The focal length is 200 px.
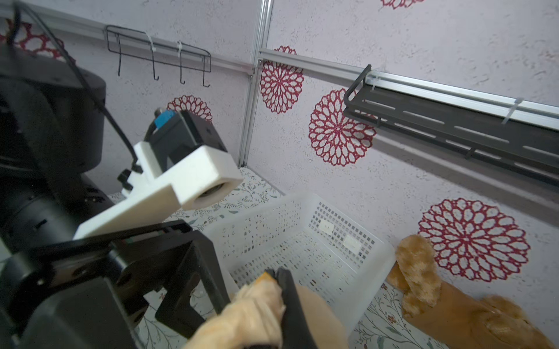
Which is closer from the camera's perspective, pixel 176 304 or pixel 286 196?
pixel 176 304

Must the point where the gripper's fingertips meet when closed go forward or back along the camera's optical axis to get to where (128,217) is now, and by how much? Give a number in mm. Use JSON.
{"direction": "forward", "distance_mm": 25}

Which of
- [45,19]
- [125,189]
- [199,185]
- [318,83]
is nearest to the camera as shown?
[199,185]

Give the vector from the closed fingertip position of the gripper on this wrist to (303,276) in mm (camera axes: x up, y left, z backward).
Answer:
(-174, -60, -351)

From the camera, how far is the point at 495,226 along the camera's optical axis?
1.288ft

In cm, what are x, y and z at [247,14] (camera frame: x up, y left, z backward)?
(48.7, 9.8, -64.9)

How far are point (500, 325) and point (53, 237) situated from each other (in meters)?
0.54

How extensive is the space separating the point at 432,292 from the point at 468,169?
24.6 cm

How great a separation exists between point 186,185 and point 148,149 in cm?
3.6

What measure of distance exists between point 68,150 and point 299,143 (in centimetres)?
60.2

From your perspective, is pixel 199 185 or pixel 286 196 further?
pixel 286 196

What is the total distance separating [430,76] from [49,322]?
1.937 feet

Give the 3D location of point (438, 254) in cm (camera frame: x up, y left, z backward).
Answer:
(-18.4, -38.3, -46.3)

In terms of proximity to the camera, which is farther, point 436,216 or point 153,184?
point 436,216

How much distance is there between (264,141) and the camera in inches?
31.42

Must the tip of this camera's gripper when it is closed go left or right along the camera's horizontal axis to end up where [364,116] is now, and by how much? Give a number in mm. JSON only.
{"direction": "right", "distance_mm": 198}

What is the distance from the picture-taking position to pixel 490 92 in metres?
0.36

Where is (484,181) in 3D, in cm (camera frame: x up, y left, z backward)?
(-1.9, -42.0, -39.5)

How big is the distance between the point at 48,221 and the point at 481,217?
639mm

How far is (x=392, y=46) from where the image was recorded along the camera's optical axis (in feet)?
1.48

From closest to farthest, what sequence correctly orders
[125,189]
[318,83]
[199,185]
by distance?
[199,185] < [125,189] < [318,83]

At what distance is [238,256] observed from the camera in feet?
1.41

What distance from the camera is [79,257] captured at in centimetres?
10.5

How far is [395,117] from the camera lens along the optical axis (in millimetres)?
399

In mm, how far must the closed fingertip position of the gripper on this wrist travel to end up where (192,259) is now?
90

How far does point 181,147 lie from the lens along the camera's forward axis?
0.354ft

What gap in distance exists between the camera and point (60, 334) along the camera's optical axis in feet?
0.26
